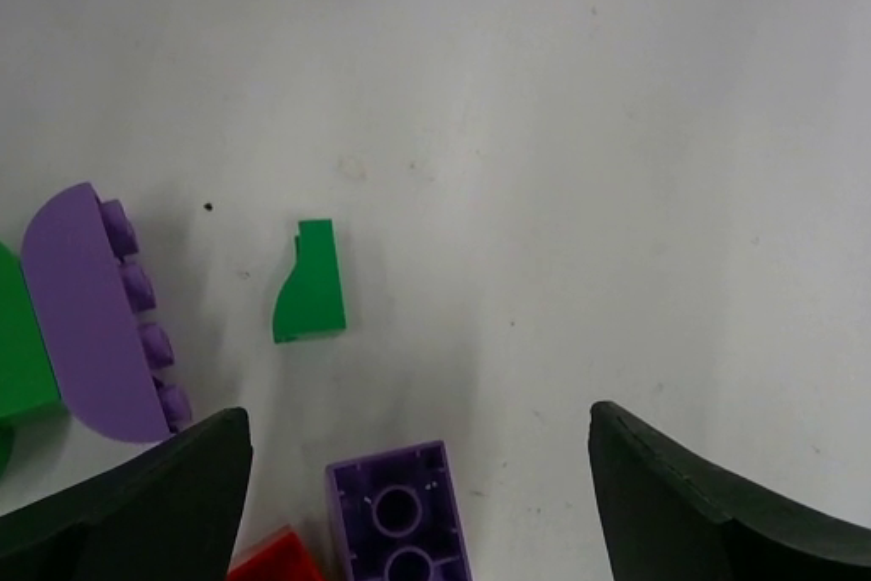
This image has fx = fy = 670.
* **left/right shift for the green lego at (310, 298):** 3.1 centimetres left
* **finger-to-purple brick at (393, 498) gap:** 3.8 centimetres
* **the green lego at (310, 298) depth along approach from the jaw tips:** 4.3 centimetres
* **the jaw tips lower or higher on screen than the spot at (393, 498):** higher
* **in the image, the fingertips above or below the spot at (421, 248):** below
